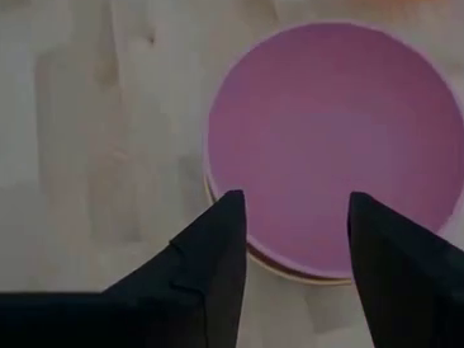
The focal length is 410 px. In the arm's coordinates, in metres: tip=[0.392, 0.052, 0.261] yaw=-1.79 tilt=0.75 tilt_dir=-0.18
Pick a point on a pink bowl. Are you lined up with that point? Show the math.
Pink bowl: pixel (339, 158)
Spot straight below the gripper: (279, 262)
Gap right in the picture: about 0.041 m
Gap up in the picture: about 0.069 m
Picture right, in the arm's axes = (cos(yaw), sin(yaw)) = (cos(-1.79), sin(-1.79)) = (-0.217, -0.976)
Picture up, in the arm's axes = (-sin(yaw), cos(yaw)) = (0.976, -0.217)
Move = gap right * picture right + gap up * picture up = 0.041 * (-0.217, -0.976) + 0.069 * (0.976, -0.217) = (0.058, -0.055) m
Target = tip + move = (0.392, 0.052) + (0.058, -0.055) = (0.450, -0.003) m
Length of the move = sqrt(0.058^2 + (-0.055)^2) = 0.080 m
Lined up (within 0.02 m)? 0.080 >= 0.02, so no
